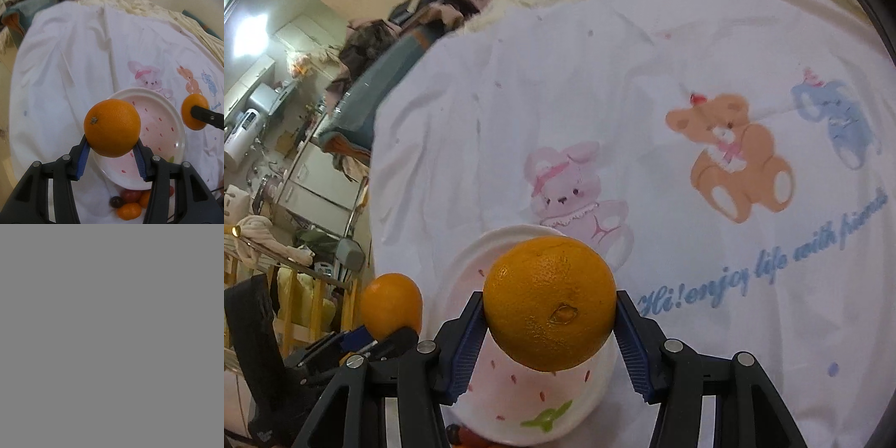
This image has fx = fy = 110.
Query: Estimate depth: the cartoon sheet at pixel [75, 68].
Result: Approximately 21.5 centimetres.
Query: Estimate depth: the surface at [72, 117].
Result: Approximately 18.0 centimetres.
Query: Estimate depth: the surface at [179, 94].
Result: Approximately 24.5 centimetres.
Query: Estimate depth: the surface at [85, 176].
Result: Approximately 14.7 centimetres.
